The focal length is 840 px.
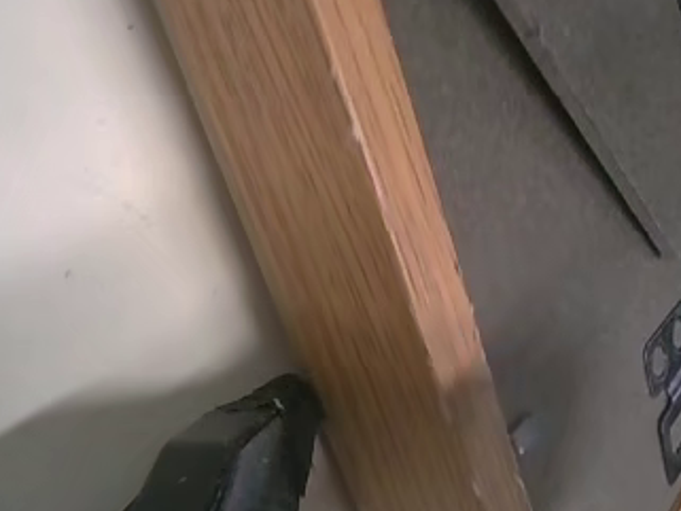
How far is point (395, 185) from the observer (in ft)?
0.293

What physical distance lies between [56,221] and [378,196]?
0.105ft

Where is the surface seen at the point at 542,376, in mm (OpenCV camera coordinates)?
(26, 16, 106)

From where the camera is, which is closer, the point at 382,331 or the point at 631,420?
the point at 382,331

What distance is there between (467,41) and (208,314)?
0.044m

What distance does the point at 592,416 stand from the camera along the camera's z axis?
0.379 feet

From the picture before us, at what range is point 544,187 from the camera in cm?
11.4

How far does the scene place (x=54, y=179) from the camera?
8.9cm

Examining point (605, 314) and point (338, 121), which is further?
point (605, 314)

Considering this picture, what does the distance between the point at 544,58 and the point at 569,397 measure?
0.045 meters

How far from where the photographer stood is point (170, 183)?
0.316ft

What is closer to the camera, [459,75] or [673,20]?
[459,75]

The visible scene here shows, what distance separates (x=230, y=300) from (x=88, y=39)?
0.031m

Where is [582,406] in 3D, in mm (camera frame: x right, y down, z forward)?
(34, 21, 113)

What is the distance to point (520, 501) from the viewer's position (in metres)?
0.098

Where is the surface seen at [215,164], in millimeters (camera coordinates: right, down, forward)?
(-14, -10, 100)

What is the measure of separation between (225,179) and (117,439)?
0.098 feet

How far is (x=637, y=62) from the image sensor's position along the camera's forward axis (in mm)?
128

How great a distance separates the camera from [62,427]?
87 mm

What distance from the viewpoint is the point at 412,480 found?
0.320ft
